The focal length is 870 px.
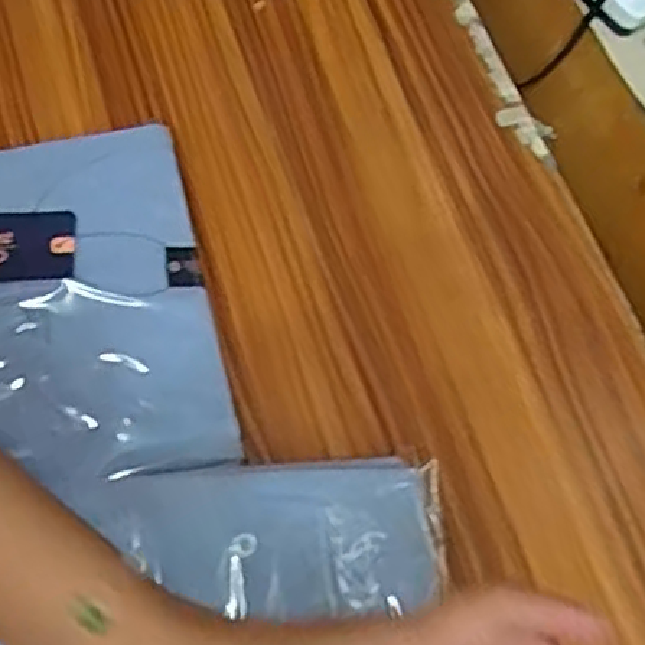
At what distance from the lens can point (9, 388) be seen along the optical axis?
1.485 ft

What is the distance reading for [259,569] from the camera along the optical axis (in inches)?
16.05

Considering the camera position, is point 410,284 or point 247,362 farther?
point 410,284

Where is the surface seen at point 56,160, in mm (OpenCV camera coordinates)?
(-158, -96, 501)

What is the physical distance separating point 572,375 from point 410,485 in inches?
5.53

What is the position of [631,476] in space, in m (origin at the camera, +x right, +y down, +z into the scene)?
(0.165, 0.080, 0.509)

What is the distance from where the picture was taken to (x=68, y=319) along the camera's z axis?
471 mm

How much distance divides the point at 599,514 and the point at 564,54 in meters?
0.281

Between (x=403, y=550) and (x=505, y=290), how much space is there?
0.600 feet

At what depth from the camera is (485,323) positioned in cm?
53.2

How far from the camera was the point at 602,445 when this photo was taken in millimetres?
513

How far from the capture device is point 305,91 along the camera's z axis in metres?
0.579

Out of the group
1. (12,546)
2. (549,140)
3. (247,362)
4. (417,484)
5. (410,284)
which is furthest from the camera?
(549,140)

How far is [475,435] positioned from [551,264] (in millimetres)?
119

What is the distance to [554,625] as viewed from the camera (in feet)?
1.057

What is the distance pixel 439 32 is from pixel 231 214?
213 millimetres

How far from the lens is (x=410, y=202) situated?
0.558 metres

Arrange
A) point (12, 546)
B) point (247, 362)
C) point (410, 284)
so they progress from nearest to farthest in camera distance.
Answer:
point (12, 546), point (247, 362), point (410, 284)

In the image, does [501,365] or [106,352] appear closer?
[106,352]

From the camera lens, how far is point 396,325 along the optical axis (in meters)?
0.527

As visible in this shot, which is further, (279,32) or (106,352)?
(279,32)

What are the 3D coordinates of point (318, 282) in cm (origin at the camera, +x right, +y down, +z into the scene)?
(-0.3, -2.5, 52.3)

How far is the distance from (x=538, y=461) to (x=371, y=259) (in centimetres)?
14.6
